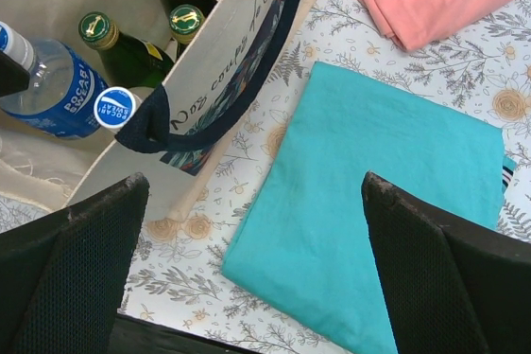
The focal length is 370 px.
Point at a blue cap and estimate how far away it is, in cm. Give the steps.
Pixel: (116, 105)
Edges: (98, 122), (130, 91)
Size in pixels = √((130 - 98)² + (122 - 91)²) = 45 px
Real size ≈ 2.9 cm
Depth = focal length · real size / size in pixels = 370 · 2.9 / 45 = 23.8 cm
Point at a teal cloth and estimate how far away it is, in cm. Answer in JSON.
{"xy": [299, 252], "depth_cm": 39.9}
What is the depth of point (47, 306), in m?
0.079
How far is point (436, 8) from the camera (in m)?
0.449
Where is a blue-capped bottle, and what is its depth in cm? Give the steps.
Pixel: (55, 105)
Edges: (18, 118), (52, 40)
Size in pixels = √((52 - 18)² + (118 - 40)²) = 85 px
Real size ≈ 5.9 cm
Depth = focal length · real size / size in pixels = 370 · 5.9 / 85 = 25.7 cm
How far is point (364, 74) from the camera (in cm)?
46.3
